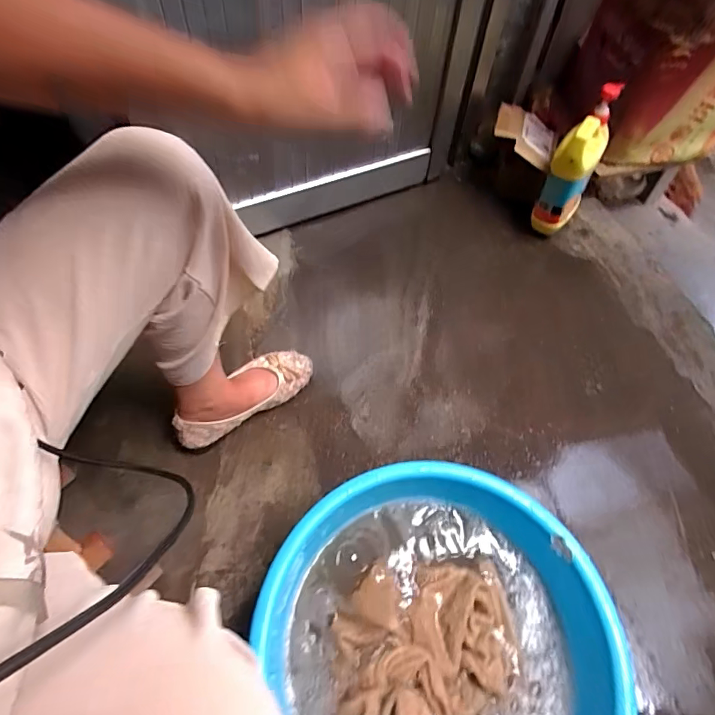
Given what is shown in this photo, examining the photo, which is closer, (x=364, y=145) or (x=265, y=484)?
(x=265, y=484)

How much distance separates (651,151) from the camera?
3.133ft

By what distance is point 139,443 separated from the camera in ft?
2.245

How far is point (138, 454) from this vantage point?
687 mm

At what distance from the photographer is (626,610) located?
614 millimetres

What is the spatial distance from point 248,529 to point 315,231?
615mm

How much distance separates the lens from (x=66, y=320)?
40.1cm

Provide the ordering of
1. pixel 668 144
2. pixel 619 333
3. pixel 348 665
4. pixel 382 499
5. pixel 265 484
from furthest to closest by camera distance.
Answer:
pixel 668 144 → pixel 619 333 → pixel 265 484 → pixel 382 499 → pixel 348 665

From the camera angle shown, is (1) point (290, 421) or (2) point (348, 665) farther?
(1) point (290, 421)

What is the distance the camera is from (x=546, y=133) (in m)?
0.994

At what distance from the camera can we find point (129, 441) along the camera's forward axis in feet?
2.241

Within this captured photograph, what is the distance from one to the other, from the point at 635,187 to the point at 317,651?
4.312ft

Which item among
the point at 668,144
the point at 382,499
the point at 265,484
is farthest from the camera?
the point at 668,144

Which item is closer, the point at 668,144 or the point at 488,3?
the point at 488,3

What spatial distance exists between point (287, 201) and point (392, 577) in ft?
2.321

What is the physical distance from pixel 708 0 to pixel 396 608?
1.012m

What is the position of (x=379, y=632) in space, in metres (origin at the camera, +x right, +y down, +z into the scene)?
(0.025, 0.310, 0.520)

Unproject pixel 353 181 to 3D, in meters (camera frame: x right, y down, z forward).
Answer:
(-0.008, -0.364, 0.953)

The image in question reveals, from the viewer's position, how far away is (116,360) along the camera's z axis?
0.475 m

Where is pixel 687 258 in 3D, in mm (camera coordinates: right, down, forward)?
(839, -251, 1174)

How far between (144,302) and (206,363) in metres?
0.141

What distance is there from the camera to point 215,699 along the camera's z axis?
0.212 meters

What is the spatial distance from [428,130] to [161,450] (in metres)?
0.803
